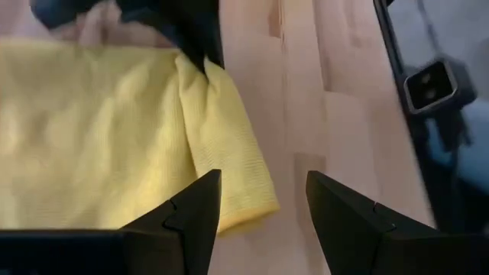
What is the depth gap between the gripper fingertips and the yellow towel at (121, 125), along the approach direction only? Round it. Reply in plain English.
The approach-axis offset between the TCP and the yellow towel at (121, 125) is 7 cm.
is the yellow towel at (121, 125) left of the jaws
yes
